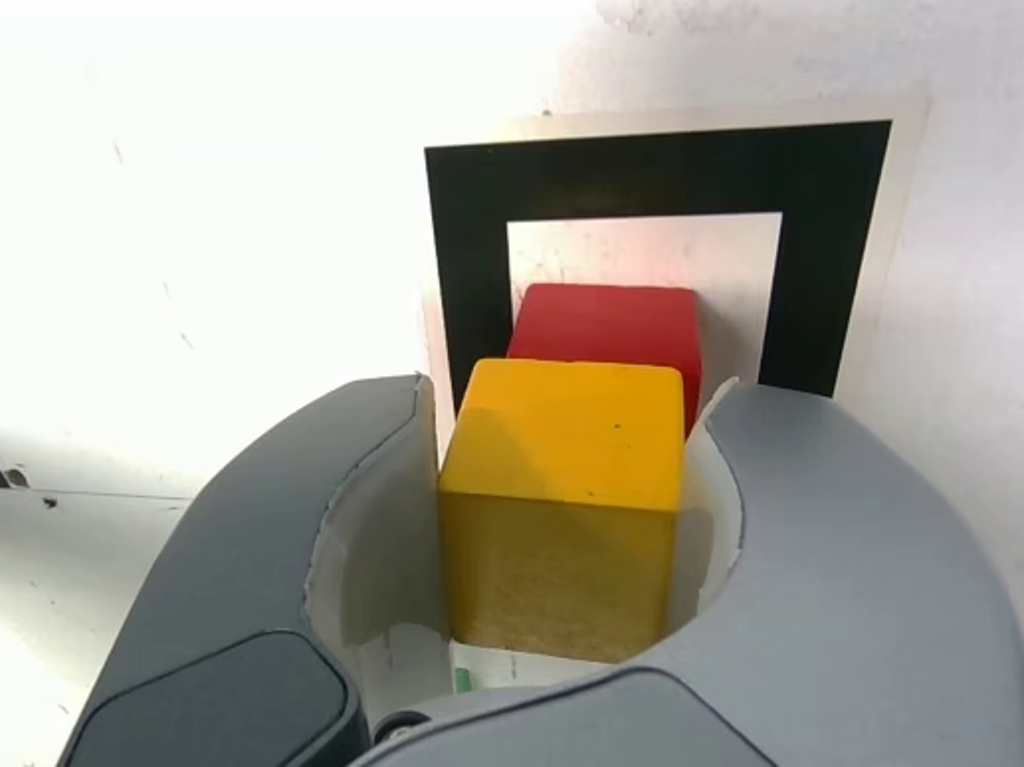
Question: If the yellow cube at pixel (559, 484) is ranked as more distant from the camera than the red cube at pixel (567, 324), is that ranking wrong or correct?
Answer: wrong

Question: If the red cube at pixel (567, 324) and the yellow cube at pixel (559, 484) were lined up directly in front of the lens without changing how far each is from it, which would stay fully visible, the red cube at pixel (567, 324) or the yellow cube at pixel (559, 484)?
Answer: the yellow cube

